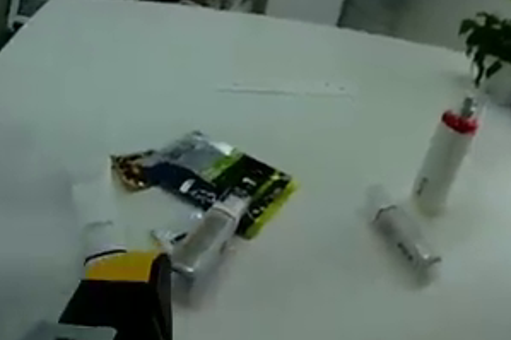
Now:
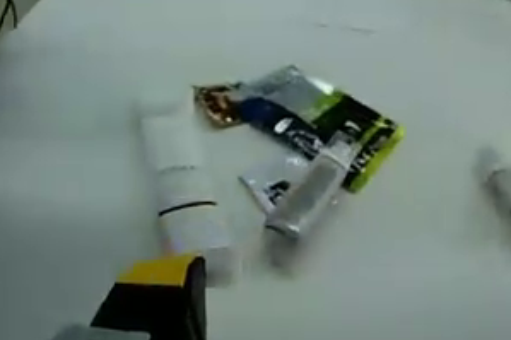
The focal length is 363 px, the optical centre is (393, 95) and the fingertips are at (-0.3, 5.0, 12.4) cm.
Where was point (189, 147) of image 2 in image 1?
[108, 207]
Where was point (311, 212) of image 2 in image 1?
[204, 255]
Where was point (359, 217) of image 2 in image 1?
[254, 262]
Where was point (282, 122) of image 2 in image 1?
[186, 182]
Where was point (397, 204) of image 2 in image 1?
[290, 248]
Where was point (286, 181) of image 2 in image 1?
[186, 232]
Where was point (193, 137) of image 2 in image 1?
[112, 199]
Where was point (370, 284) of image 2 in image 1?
[262, 316]
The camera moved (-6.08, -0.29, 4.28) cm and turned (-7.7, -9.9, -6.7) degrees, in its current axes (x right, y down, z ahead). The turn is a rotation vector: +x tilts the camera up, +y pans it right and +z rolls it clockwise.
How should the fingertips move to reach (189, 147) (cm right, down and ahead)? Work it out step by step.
In image 1: (108, 207)
Lens distortion: too large to triangulate
Depth ≈ 23.9 cm
Right of the camera ≈ -15.3 cm
Down from the camera ≈ 3.9 cm
From the fingertips = (right, down, depth) - fingertips = (-15.3, 3.9, 23.9) - (-0.3, 5.0, 12.4) = (-15.0, -1.1, 11.5) cm
If I closed now, would that point be between the fingertips? no
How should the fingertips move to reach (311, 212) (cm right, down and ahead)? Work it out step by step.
In image 1: (204, 255)
Lens distortion: too large to triangulate
Depth ≈ 22.7 cm
Right of the camera ≈ -5.4 cm
Down from the camera ≈ 7.8 cm
From the fingertips = (right, down, depth) - fingertips = (-5.4, 7.8, 22.7) - (-0.3, 5.0, 12.4) = (-5.1, 2.8, 10.3) cm
If I closed now, would that point be between the fingertips? no
